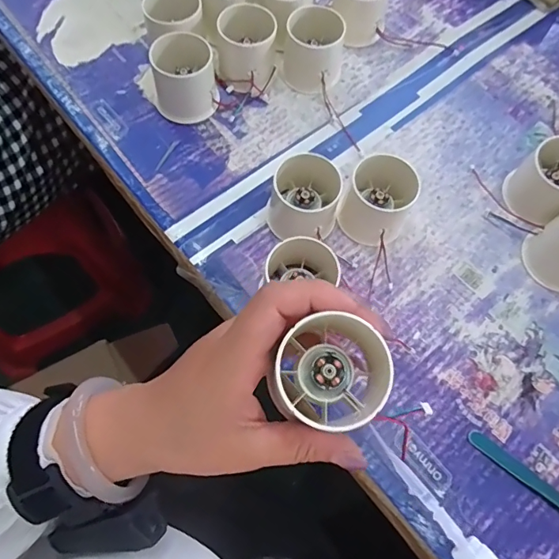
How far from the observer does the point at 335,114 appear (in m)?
0.420

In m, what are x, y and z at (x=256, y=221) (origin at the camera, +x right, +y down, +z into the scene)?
(-0.019, -0.047, 0.376)

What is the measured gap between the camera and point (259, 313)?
0.207 metres

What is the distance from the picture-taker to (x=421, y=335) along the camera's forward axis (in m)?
0.349

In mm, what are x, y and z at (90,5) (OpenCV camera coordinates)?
(-188, -272, 456)

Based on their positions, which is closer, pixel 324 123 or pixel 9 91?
pixel 324 123

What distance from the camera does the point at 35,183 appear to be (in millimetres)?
569

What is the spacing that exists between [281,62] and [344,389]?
1.084 feet

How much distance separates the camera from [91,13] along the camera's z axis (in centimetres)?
45.2

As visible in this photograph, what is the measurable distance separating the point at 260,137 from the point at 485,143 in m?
0.202

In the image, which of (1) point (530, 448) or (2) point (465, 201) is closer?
(1) point (530, 448)

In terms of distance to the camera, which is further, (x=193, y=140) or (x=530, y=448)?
(x=193, y=140)

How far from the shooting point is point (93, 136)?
39.6cm

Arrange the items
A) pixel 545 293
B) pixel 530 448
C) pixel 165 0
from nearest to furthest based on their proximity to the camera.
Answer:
pixel 530 448
pixel 545 293
pixel 165 0

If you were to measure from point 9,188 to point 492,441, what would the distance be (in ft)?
1.851

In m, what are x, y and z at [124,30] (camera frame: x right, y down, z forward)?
(-0.151, -0.242, 0.446)

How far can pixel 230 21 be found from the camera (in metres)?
0.409

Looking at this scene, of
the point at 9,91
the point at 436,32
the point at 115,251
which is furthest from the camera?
the point at 115,251

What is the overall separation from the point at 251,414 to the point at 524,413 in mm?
220

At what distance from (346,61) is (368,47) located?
0.090 feet

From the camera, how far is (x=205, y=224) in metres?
0.372

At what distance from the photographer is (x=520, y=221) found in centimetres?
38.9

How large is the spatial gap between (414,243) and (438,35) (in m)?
0.233
